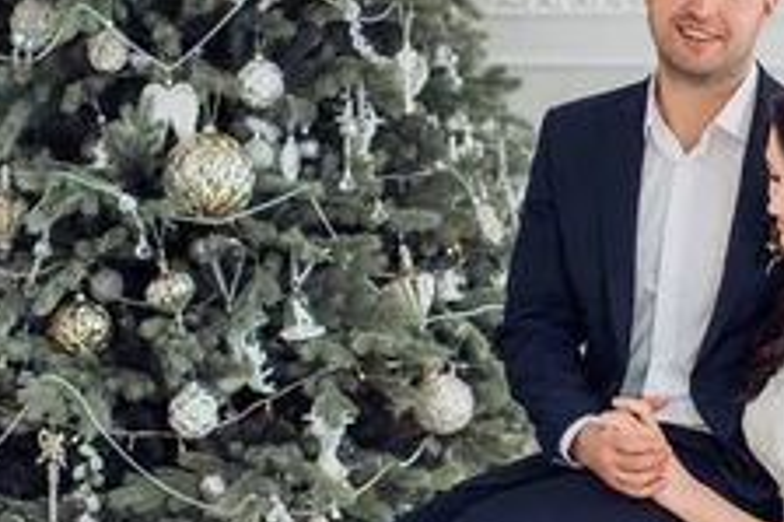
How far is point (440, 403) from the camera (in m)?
5.184
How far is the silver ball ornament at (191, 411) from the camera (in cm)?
494.9
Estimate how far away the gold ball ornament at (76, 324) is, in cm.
498.4
